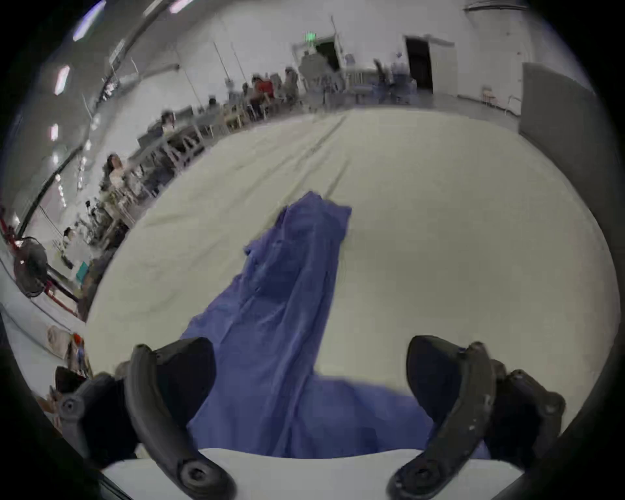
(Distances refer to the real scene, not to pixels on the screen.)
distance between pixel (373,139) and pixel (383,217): 0.341 metres
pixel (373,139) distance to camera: 0.465 metres
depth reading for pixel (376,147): 0.428 metres
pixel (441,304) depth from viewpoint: 0.179 metres
